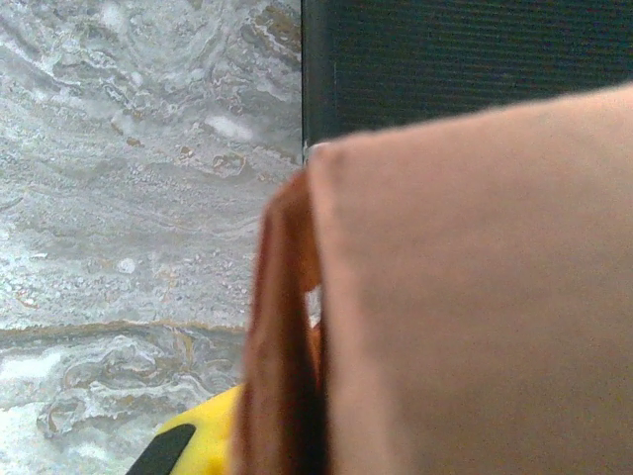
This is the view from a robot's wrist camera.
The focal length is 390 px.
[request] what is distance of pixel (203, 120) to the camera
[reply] The camera is 266 mm from pixel (203, 120).
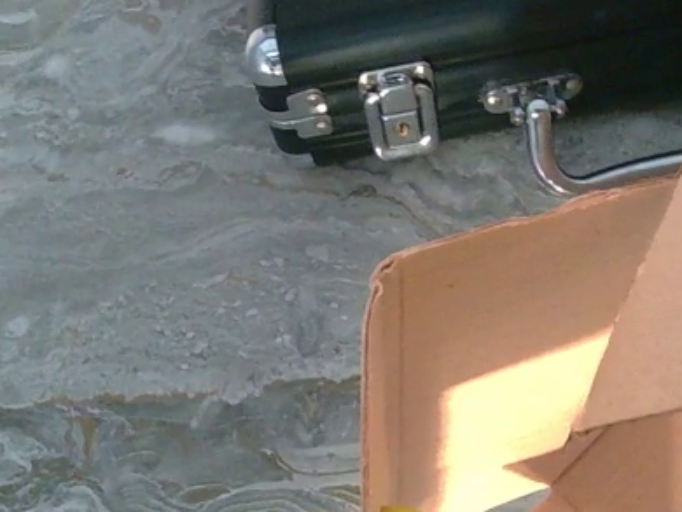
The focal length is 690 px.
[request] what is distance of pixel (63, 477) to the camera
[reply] The camera is 233 mm from pixel (63, 477).
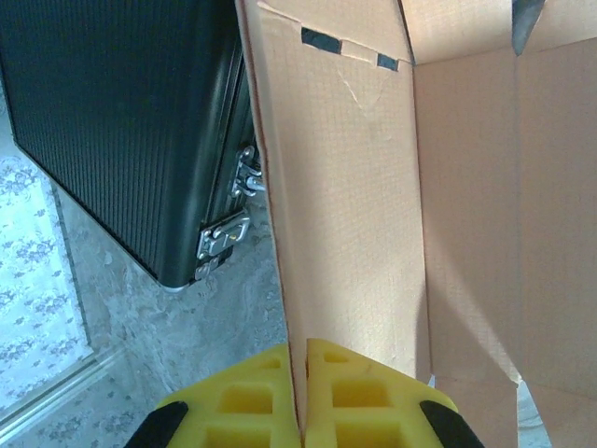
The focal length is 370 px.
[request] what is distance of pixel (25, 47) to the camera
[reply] The camera is 226 mm from pixel (25, 47).
